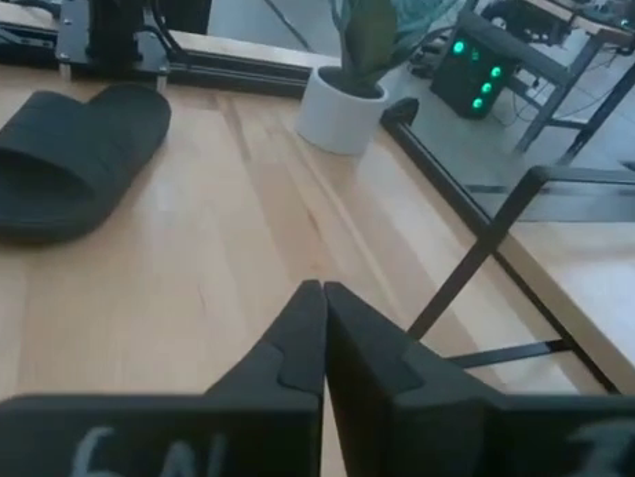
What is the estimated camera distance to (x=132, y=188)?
0.382m

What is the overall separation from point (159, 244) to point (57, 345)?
4.30 inches

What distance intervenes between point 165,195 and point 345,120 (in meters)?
0.233

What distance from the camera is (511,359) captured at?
0.379 metres

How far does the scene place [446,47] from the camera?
3.557 metres

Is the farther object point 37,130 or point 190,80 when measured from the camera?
point 190,80

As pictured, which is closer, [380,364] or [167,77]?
[380,364]

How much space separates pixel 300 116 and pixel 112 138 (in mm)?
263

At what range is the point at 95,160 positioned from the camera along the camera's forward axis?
32.0cm

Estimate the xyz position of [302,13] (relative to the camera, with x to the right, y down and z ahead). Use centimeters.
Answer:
(-12.1, -175.8, 345.5)

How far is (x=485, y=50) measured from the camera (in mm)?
3277

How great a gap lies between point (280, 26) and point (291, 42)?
27.1 cm

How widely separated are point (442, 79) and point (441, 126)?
0.692 meters

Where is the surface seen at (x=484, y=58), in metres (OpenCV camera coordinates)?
(1.192, -1.293, 3.283)

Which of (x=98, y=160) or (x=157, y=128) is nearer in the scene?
(x=98, y=160)

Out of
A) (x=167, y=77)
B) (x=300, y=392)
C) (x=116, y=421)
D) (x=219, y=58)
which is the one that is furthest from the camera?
(x=219, y=58)

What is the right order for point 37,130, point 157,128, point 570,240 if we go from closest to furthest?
point 570,240
point 37,130
point 157,128

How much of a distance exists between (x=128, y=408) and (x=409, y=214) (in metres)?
0.478

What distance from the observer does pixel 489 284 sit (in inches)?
17.55

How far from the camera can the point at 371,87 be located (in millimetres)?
527

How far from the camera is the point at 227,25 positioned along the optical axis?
9.286 feet

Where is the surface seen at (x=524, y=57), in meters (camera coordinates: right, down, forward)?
(1.400, -1.233, 3.124)

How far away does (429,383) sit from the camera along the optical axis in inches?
2.47
